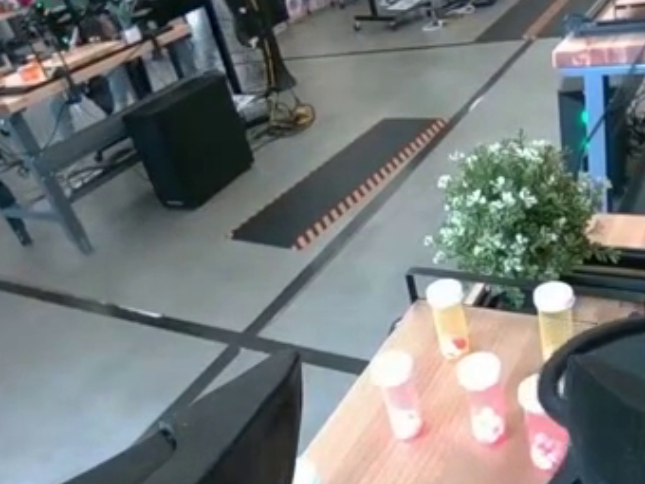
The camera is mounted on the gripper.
Of the two, the surface at column 458, row 147 and the surface at column 435, row 426, which one is farther back? Reply in plain English.
=> The surface at column 458, row 147 is the more distant one.
Of the two, the surface at column 336, row 274 and the surface at column 516, row 99, which one is farther back? Reply in plain English.
=> The surface at column 516, row 99 is the more distant one.
How far away does the surface at column 296, row 171 sit from the point where this was shot? Use m. Reply in plain English.
=> Estimated at 3.6 meters.
The surface at column 55, row 133 and the surface at column 171, row 196: distance? Use m. Reply in plain English.
=> 0.8 meters or so.
Depth of the surface at column 171, row 196 from the viewer? Use m. Reply in plain English.
=> The surface at column 171, row 196 sits about 3.5 meters away.
Find the depth of the surface at column 55, row 133. Use m. Reply in plain English.
=> I'd say 3.7 meters.
